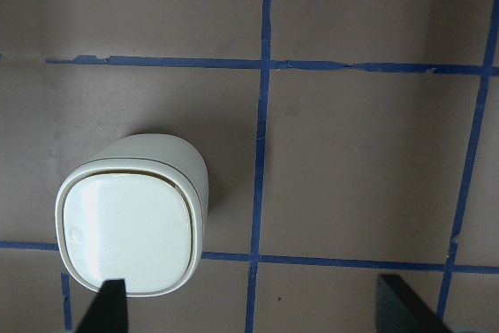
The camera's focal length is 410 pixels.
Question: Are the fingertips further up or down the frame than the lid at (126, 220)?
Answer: down

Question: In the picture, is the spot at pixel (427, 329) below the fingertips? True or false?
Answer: true

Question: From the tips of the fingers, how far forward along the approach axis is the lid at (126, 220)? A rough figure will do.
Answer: about 194 mm

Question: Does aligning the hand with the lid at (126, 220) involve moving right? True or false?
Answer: false

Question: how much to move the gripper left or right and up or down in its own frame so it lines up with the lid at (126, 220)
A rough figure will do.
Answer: 93 mm left, 31 mm down

